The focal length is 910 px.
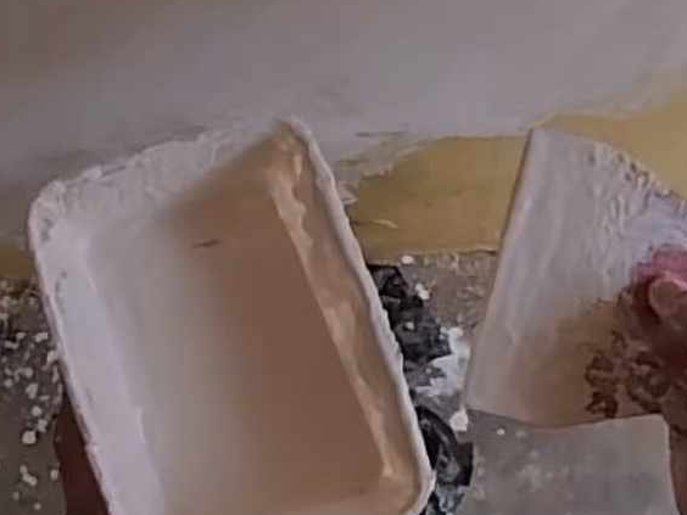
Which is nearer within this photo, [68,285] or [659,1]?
[68,285]

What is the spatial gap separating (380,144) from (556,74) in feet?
0.551

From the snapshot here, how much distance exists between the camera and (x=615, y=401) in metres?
0.395

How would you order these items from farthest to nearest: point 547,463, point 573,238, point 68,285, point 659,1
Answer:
1. point 547,463
2. point 659,1
3. point 573,238
4. point 68,285

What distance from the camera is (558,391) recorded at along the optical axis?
1.291 feet

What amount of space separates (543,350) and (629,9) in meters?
0.407

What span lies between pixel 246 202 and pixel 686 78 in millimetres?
462

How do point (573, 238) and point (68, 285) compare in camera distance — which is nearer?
point (68, 285)

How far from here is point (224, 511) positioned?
407mm

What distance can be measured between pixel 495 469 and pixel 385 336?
974mm

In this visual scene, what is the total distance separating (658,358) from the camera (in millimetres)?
397

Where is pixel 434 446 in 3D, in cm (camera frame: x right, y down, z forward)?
(12.1, 25.3, 121.5)

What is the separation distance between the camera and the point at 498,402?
0.388 metres

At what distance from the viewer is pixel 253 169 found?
41.7 cm

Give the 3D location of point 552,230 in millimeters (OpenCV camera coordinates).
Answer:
(90, -11, 401)

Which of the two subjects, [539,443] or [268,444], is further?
[539,443]

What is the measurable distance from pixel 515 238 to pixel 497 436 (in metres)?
0.936

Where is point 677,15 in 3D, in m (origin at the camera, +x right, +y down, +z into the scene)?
(0.248, -0.180, 0.702)

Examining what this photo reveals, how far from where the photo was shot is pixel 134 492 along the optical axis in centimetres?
36.1

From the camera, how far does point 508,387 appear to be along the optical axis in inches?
15.36

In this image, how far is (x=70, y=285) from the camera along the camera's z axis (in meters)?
0.365

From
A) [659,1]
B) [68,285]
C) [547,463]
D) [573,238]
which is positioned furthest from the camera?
[547,463]

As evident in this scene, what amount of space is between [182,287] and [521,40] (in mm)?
436
